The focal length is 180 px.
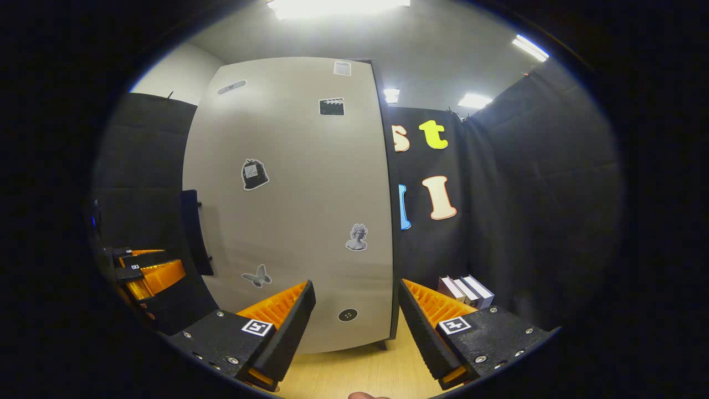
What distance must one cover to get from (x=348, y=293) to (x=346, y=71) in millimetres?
560

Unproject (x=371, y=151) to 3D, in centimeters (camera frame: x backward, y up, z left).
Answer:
(-32.4, 11.3, -3.2)

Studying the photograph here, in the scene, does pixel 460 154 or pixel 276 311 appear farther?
pixel 460 154

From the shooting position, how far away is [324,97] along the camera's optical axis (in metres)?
0.295

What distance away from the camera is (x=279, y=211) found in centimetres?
28.5

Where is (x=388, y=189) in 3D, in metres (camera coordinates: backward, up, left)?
(-0.332, 0.031, -0.063)

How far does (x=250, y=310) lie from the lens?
0.270 feet

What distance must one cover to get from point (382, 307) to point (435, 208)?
2.807ft

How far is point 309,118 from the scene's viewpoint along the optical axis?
0.952ft

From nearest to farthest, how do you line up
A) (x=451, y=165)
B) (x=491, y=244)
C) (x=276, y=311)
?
(x=276, y=311)
(x=491, y=244)
(x=451, y=165)

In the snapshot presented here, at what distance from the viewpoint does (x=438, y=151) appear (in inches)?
44.99

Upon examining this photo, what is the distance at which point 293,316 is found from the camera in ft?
0.293

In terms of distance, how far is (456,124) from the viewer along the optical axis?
1188 millimetres

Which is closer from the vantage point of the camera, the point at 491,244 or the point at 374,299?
the point at 374,299

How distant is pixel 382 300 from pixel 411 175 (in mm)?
935

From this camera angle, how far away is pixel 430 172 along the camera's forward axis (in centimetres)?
110.2

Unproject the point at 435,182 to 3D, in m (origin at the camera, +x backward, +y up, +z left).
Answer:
(-1.080, 0.157, -0.527)

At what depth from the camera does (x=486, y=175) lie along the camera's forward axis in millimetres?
905

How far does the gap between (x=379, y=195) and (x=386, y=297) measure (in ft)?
0.844

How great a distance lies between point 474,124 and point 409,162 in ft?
2.202

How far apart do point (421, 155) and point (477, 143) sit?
454 mm

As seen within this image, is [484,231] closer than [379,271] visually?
No

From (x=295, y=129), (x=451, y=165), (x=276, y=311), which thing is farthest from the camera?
(x=451, y=165)
